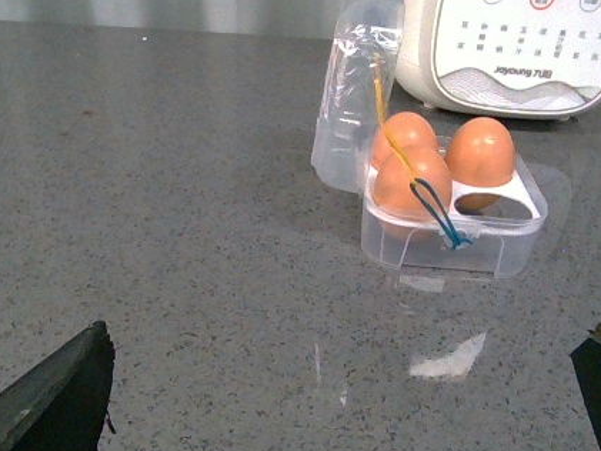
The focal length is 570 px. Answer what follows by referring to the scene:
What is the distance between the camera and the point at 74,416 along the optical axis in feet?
0.275

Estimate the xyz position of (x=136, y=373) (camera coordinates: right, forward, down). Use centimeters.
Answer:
(-7.1, 24.5, 6.4)

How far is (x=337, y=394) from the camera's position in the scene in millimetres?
242

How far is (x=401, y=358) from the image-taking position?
262 millimetres

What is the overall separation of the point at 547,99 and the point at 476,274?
230mm

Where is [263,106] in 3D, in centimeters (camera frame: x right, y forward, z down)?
(-3.4, 52.7, -11.0)

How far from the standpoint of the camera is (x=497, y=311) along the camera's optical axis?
0.965ft

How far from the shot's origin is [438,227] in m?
0.300

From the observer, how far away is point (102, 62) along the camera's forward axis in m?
0.620

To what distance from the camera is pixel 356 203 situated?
381mm

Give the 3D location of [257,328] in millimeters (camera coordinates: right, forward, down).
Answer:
(-21, 273, 49)

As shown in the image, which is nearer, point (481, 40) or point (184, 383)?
point (184, 383)

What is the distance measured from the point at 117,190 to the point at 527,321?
26.4cm

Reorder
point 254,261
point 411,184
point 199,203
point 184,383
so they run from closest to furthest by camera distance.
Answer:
point 184,383 → point 411,184 → point 254,261 → point 199,203

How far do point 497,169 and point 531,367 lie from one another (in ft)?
0.414

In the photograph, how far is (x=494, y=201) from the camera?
344 mm

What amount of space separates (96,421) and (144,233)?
254 millimetres

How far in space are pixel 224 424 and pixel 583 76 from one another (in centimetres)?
40.5

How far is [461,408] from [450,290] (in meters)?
0.081

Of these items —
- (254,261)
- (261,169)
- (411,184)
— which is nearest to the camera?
(411,184)

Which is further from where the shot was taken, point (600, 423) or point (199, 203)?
point (199, 203)

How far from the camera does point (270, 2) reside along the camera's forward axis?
2.360ft
